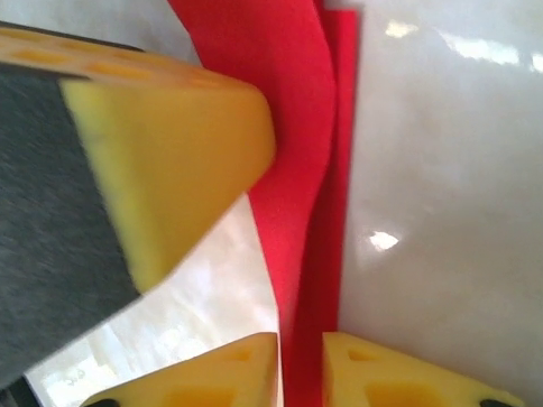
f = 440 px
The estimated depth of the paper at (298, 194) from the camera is 0.087 m.
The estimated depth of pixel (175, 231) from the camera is 0.064 m.
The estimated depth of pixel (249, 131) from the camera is 0.077 m.
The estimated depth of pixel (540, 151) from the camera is 0.058 m.
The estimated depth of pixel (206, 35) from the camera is 0.096 m.
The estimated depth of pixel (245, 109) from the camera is 0.075 m.
